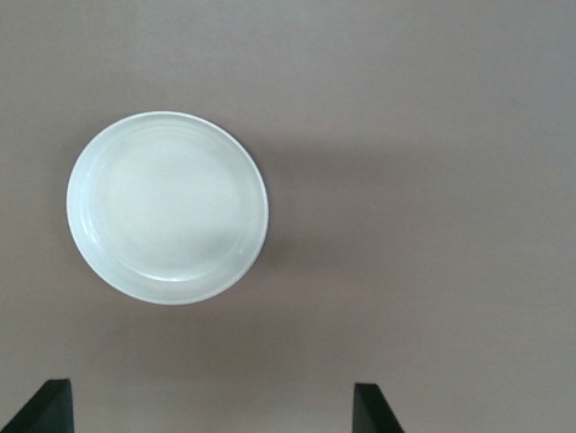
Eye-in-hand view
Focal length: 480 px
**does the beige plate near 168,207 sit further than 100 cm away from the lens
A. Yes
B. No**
B. No

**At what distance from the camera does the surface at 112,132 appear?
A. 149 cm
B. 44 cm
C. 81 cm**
B. 44 cm

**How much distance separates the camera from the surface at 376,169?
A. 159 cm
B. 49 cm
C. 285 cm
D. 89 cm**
B. 49 cm

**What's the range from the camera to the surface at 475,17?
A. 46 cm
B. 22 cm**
A. 46 cm

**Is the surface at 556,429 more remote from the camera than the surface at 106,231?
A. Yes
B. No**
A. Yes

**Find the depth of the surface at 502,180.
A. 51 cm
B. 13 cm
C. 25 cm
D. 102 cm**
A. 51 cm

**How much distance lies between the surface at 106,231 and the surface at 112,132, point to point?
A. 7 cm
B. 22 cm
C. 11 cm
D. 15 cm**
C. 11 cm

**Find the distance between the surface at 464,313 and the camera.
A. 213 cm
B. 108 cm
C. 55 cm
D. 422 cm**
C. 55 cm

